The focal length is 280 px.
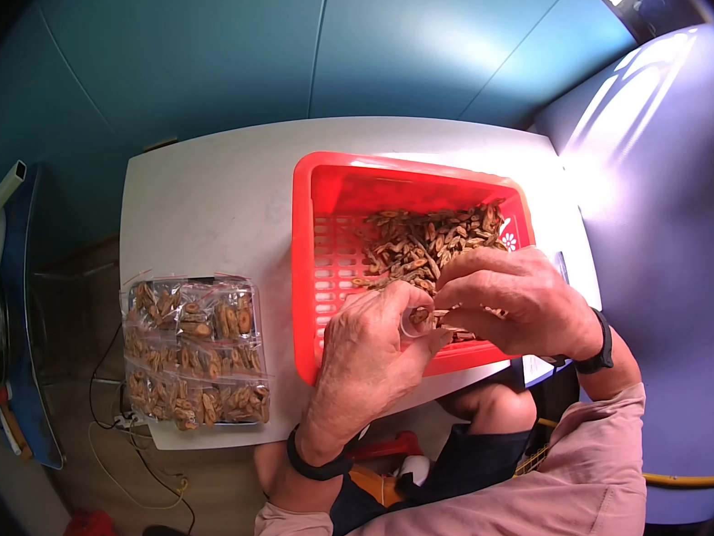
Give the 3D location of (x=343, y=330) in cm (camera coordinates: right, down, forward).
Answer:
(-1.0, 4.5, 20.0)

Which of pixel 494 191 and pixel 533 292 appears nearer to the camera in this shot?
pixel 533 292

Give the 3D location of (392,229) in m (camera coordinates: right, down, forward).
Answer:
(0.049, -0.053, 0.384)

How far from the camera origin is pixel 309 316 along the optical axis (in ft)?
0.776

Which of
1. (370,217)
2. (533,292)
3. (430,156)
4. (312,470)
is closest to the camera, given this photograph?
(533,292)

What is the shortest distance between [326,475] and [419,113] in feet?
2.185

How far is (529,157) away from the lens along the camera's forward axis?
520 mm

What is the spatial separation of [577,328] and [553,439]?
211mm

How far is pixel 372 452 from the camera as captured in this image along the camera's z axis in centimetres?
69.0

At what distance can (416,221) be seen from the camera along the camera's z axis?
389 millimetres

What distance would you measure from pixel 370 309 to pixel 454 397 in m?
0.455

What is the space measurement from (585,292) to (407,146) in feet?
1.747

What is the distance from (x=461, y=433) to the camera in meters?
0.444

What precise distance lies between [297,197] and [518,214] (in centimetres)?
27.5

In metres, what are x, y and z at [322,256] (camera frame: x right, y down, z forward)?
(-0.047, -0.015, 0.382)

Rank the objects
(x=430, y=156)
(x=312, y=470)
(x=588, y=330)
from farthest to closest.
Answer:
(x=430, y=156) → (x=312, y=470) → (x=588, y=330)

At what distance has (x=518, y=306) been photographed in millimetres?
149

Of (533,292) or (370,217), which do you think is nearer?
(533,292)

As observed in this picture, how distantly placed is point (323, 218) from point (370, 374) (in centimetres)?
26.1

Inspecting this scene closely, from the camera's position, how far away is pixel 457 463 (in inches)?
16.55

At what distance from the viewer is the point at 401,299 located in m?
0.203

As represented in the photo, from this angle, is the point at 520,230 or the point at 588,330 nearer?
the point at 588,330

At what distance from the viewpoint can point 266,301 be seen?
35.5cm
